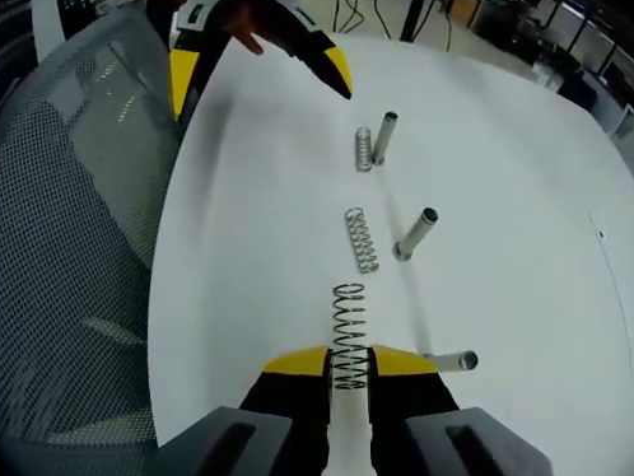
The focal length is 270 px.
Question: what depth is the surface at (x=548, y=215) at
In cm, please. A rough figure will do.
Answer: 25 cm

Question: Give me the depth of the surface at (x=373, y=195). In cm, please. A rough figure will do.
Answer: 24 cm

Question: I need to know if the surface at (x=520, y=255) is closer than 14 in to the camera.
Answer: Yep

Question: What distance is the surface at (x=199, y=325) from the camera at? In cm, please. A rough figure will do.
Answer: 18 cm

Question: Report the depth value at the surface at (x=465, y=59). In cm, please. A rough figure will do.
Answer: 46 cm

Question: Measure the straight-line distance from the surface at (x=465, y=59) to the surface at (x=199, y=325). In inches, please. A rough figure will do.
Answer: 28 in

